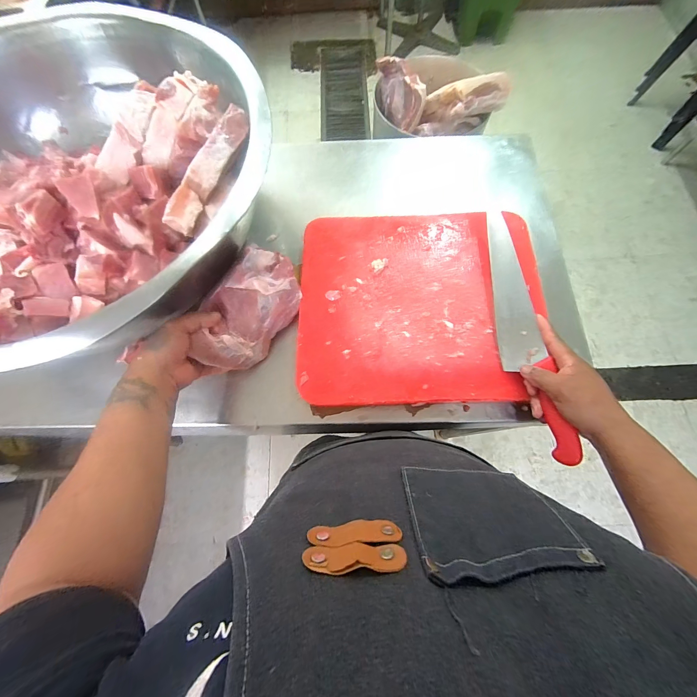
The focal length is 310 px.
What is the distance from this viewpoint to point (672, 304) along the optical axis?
1445 mm

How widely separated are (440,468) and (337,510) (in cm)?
12.1

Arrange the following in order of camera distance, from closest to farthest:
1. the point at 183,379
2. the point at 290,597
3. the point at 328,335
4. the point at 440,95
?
the point at 290,597, the point at 183,379, the point at 328,335, the point at 440,95

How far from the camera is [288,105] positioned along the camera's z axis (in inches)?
82.33

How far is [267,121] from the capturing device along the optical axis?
1.503 feet

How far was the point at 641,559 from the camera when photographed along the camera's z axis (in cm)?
18.5

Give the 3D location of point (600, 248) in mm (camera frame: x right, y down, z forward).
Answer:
(1266, -502, 1538)

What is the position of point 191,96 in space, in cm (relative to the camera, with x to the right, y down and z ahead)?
(-22.2, -35.7, 43.9)

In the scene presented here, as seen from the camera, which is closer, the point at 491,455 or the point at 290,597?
the point at 290,597

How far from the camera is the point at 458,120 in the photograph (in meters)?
1.234

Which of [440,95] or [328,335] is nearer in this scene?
[328,335]

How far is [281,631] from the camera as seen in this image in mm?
159

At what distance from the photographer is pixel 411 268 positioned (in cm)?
51.9

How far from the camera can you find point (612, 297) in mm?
1527

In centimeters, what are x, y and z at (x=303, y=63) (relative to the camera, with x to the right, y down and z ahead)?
(-31.2, -201.9, 219.3)

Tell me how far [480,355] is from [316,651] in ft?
1.346

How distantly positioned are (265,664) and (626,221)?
2307mm

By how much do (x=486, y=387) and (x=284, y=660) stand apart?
15.88 inches

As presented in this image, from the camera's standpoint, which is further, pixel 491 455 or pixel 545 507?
pixel 491 455

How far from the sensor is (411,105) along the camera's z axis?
126.3cm

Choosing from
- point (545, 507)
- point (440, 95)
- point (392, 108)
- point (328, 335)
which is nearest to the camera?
point (545, 507)

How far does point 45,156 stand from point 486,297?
76.6 centimetres

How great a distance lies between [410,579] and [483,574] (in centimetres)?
4.6
